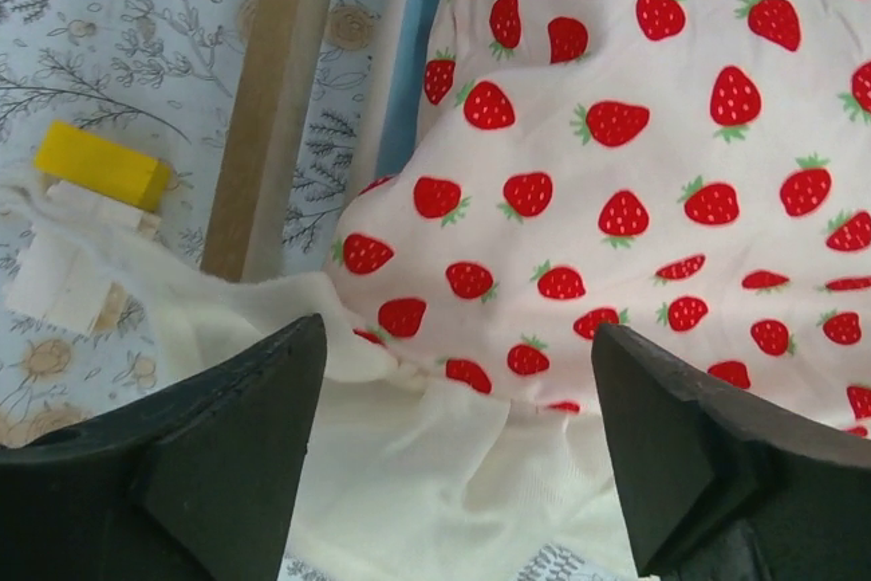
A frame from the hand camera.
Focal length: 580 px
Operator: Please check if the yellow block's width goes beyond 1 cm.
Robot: yes
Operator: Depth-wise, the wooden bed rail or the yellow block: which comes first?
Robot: In the comparison between the wooden bed rail and the yellow block, the closer to the camera is the wooden bed rail.
